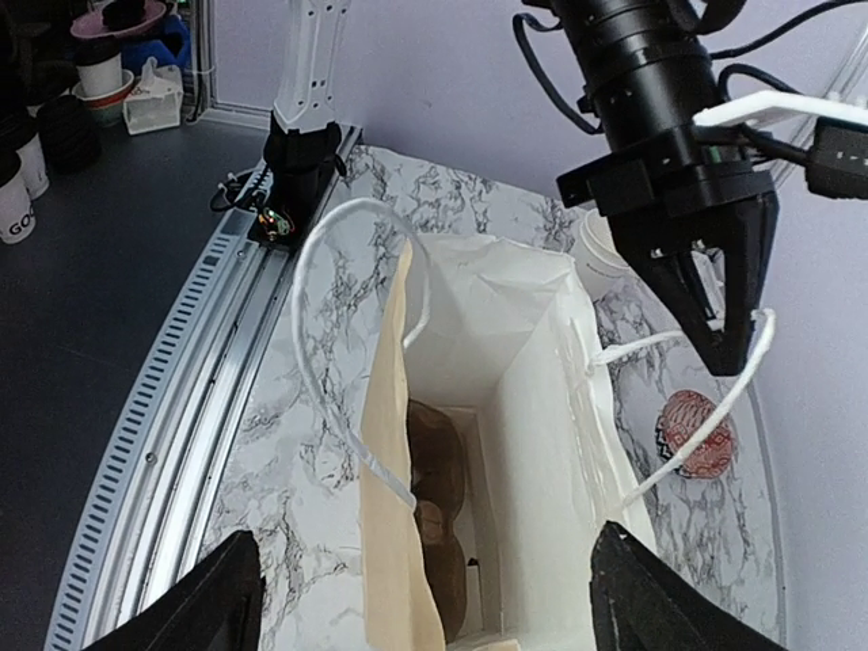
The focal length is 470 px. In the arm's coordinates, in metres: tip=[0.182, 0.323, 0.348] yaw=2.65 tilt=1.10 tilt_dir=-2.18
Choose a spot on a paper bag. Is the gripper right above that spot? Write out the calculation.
Paper bag: at (507, 345)
Spot straight below the gripper: (337, 602)
Gap right in the picture ≈ 0.103 m
Gap up in the picture ≈ 0.176 m
Picture right, in the arm's axes = (cos(yaw), sin(yaw)) = (cos(2.65), sin(2.65)) = (-0.882, 0.472)
Picture up, in the arm's axes = (-sin(yaw), cos(yaw)) = (-0.472, -0.882)
Move = gap right × picture right + gap up × picture up = 0.103 × (-0.882, 0.472) + 0.176 × (-0.472, -0.882) = (-0.174, -0.107) m
Goal = tip + move = (0.182, 0.323) + (-0.174, -0.107) = (0.008, 0.216) m
Distance to move = √((-0.174)² + (-0.107)²) = 0.204 m
Lined up (within 0.02 m)? 0.204 ≥ 0.02, so no
